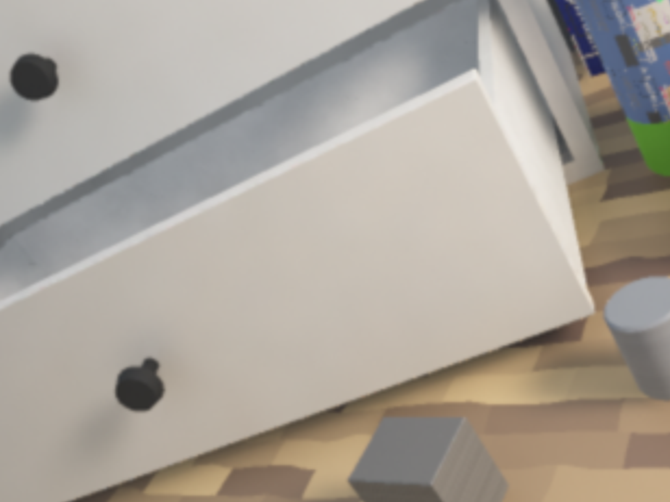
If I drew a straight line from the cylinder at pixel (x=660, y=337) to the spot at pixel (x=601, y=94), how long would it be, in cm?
Around 37.1 cm
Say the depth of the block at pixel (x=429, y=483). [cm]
Around 35.7 cm
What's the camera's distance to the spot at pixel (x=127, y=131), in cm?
Around 54.1 cm
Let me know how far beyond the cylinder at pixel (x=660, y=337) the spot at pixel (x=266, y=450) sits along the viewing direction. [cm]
Around 16.0 cm
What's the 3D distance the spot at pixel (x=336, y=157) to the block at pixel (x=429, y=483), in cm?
Around 15.9 cm
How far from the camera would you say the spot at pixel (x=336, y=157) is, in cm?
Around 41.5 cm
